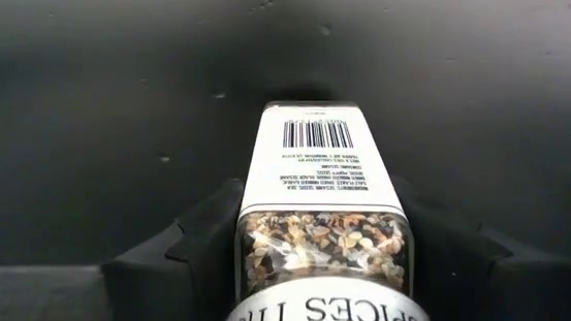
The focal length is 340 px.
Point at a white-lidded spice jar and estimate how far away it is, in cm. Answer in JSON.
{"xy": [323, 226], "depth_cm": 7.1}
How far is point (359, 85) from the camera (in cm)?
16.1
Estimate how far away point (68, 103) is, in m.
0.15
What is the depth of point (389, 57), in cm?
15.6
